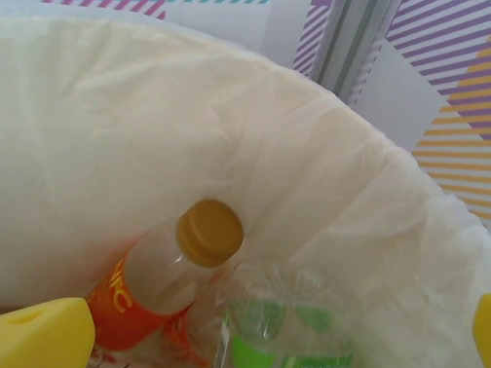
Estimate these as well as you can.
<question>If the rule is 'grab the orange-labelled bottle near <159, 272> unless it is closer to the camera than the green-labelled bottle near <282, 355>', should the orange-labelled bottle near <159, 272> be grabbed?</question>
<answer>yes</answer>
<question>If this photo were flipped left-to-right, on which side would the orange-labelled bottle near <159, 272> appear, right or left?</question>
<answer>right</answer>
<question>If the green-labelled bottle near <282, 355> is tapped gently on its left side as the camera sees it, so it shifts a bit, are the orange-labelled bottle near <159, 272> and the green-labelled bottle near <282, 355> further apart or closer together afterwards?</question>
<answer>further apart</answer>
